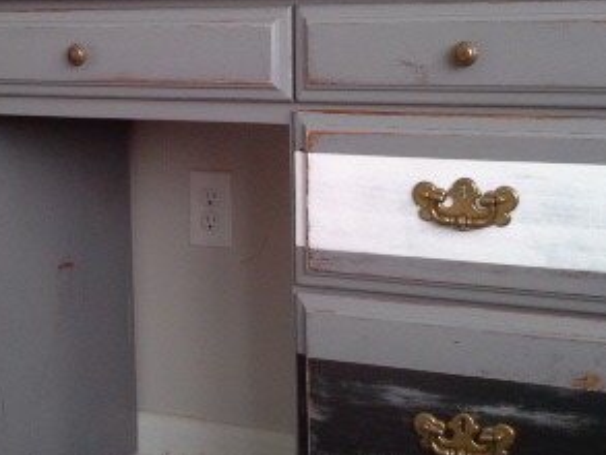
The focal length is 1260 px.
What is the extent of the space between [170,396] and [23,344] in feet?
1.14

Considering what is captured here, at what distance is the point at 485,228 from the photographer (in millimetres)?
1335

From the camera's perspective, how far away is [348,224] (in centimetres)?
140

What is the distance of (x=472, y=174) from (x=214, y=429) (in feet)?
2.93

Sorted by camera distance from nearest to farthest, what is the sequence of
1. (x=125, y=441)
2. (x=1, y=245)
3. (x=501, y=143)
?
(x=501, y=143) < (x=1, y=245) < (x=125, y=441)

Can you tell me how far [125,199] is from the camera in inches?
81.6

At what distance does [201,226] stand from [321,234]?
65 centimetres

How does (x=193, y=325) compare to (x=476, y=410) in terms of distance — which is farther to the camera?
(x=193, y=325)

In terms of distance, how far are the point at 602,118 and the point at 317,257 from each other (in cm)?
35

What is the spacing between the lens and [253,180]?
1980 mm

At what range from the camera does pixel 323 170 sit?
4.59 feet

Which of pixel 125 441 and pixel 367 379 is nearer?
pixel 367 379

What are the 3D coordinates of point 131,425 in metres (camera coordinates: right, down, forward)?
(-0.29, 0.34, 2.12)

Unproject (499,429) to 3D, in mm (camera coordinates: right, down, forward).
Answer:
(207, 213, 1352)

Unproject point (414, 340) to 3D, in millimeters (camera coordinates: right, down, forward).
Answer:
(121, 122, 1382)

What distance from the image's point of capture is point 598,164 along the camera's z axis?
4.18ft

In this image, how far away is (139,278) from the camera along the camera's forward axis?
211 cm

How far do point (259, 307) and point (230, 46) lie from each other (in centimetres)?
67

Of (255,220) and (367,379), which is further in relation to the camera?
(255,220)

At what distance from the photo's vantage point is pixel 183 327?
2.09 m

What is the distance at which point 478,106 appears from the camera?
4.34 feet

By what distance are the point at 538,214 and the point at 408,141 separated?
0.16 metres

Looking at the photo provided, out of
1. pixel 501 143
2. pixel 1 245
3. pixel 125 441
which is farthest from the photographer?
pixel 125 441
